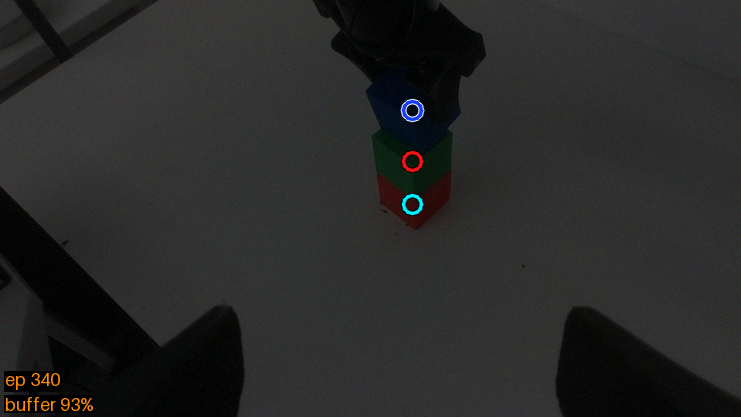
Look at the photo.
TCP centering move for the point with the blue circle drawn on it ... 23 mm right, 5 mm up
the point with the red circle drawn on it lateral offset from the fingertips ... 26 mm right
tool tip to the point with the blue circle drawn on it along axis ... 282 mm
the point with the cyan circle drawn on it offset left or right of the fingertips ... 30 mm right
